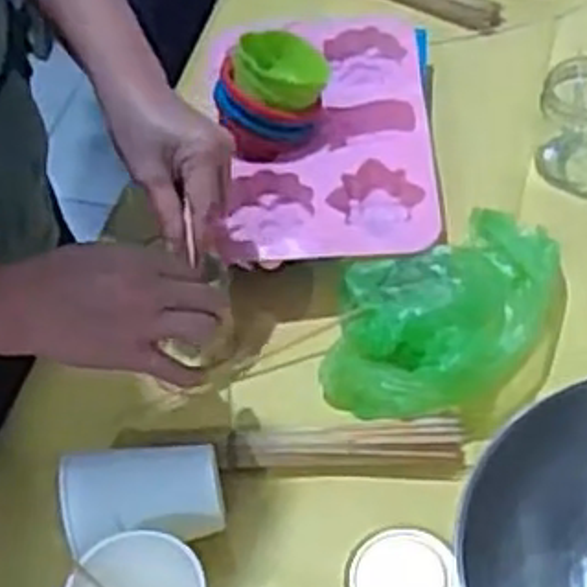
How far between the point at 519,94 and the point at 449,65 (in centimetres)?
6.7

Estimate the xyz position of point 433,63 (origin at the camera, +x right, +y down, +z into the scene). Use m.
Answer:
(0.119, -0.195, 0.952)

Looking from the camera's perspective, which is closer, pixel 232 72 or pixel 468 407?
pixel 468 407

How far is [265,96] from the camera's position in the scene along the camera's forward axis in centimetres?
79.1

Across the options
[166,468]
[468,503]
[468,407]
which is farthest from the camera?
[468,407]

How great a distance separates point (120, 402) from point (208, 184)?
0.169 m

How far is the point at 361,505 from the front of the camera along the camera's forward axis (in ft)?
2.284

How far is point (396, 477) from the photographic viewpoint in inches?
27.14

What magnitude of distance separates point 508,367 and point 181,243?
23.0 cm

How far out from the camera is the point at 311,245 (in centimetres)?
78.4

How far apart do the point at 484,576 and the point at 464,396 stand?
160 millimetres

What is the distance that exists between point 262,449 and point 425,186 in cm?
22.6

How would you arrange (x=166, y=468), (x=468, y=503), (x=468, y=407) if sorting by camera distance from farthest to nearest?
(x=468, y=407) > (x=166, y=468) > (x=468, y=503)

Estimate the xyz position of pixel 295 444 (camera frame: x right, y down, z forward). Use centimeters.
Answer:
(0.1, 9.6, 70.3)

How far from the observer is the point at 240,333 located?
0.803 m

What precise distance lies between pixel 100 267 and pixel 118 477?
0.123 meters

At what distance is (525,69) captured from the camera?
37.10 inches

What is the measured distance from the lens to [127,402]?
0.759 metres

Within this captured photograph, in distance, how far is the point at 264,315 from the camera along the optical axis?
0.818 metres

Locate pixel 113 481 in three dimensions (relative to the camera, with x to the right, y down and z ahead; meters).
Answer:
(-0.104, 0.109, 0.647)

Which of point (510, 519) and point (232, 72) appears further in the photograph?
point (232, 72)

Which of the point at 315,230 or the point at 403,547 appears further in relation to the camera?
the point at 315,230

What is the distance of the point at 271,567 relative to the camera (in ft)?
2.232
